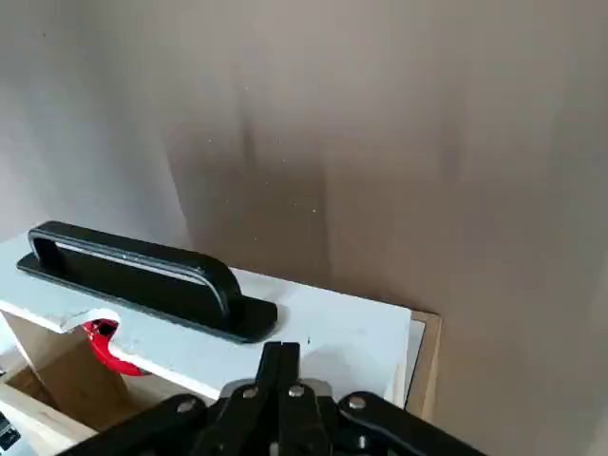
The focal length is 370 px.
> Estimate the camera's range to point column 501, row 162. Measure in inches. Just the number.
9.7
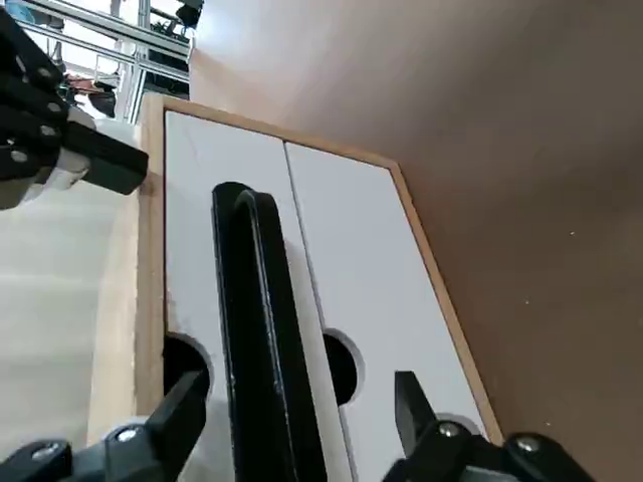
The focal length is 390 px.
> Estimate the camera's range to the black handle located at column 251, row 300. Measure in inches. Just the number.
7.3
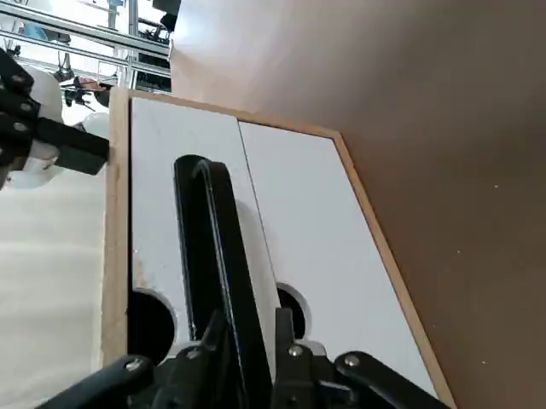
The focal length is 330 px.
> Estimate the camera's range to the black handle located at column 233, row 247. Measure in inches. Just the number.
6.5
